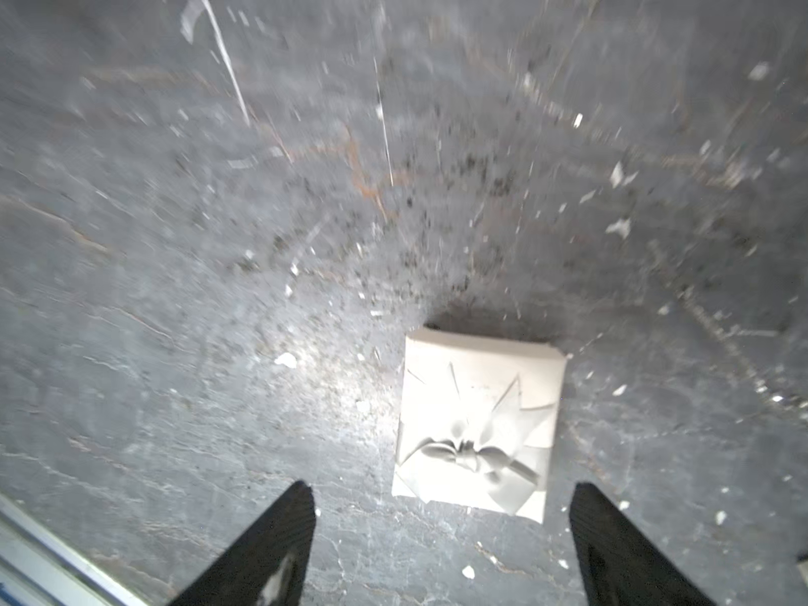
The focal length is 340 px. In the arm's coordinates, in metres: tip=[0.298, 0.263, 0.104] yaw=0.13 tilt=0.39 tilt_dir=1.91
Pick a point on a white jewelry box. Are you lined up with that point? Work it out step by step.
White jewelry box: at (480, 420)
Where the gripper would land: (472, 418)
Gap right in the image ≈ 0.003 m
Gap up in the image ≈ 0.000 m
Image right, in the arm's axes = (cos(yaw), sin(yaw)) = (cos(0.13), sin(0.13)) = (0.992, 0.130)
Image up, in the arm's axes = (-sin(yaw), cos(yaw)) = (-0.130, 0.992)
Move = gap right × image right + gap up × image up = 0.003 × (0.992, 0.130) + 0.000 × (-0.130, 0.992) = (0.003, 0.000) m
Goal = tip + move = (0.298, 0.263) + (0.003, 0.000) = (0.301, 0.263) m
Length of the move = √(0.003² + 0.000²) = 0.003 m
Lined up (within 0.02 m)? 0.003 < 0.02, so yes
